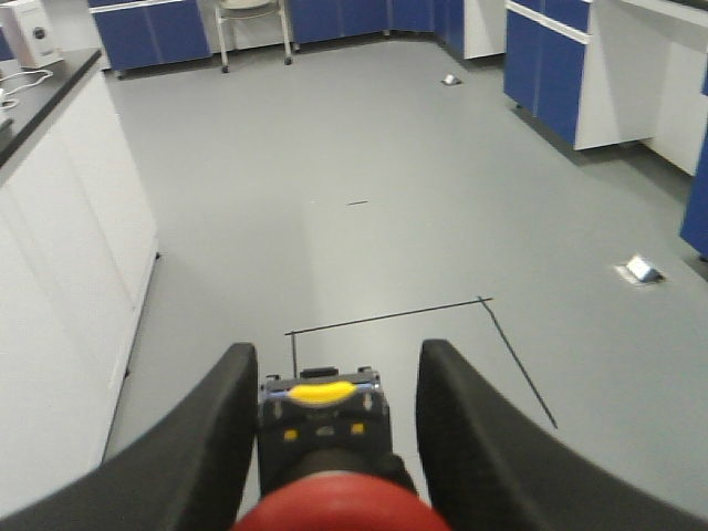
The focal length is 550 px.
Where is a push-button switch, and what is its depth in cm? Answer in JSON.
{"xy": [324, 427], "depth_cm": 10.7}
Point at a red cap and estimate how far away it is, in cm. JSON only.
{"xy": [337, 511], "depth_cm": 8.0}
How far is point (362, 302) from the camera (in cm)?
173.8
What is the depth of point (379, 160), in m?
2.603
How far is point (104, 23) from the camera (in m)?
4.130
